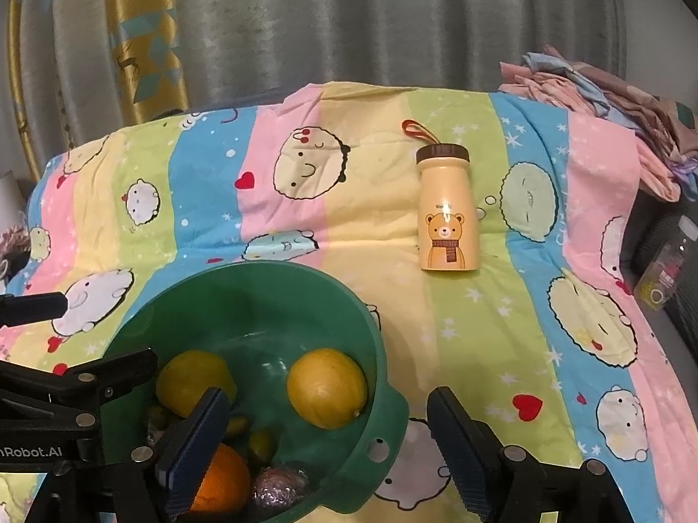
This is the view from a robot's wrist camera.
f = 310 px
the lemon at x=327, y=391 measured width = 5.5cm
proximity winner the green bowl at x=260, y=314 vs the foil ball at x=280, y=487 = The foil ball
range the lemon at x=327, y=391 to the foil ball at x=280, y=487 = 6.9cm
